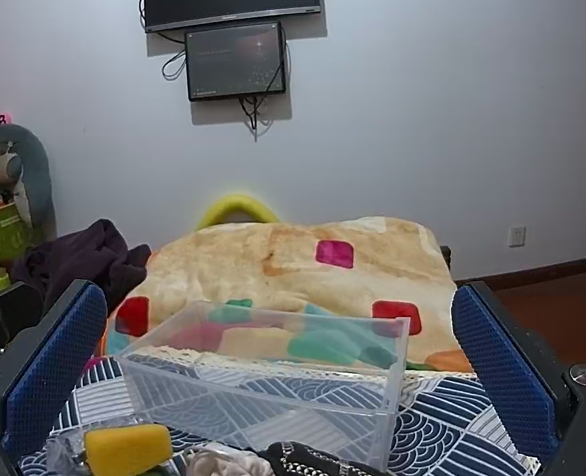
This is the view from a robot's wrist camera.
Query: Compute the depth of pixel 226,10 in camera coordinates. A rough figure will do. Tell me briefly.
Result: Close to 1.4 m.
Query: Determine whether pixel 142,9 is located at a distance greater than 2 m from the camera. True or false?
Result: False.
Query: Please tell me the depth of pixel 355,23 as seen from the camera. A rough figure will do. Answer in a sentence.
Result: Its depth is about 1.5 m.
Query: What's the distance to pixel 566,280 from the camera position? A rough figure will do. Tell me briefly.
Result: 1.8 m from the camera.
